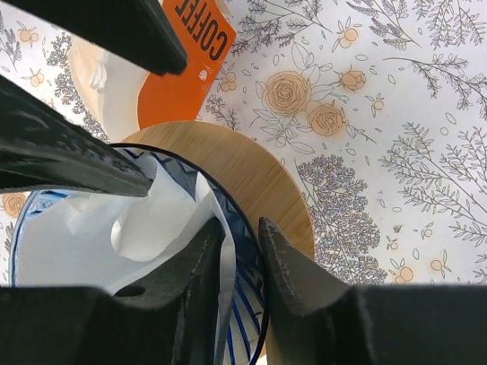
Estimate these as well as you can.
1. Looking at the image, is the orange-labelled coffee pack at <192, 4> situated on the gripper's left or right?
left
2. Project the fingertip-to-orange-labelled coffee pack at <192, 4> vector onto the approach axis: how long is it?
15.4 centimetres
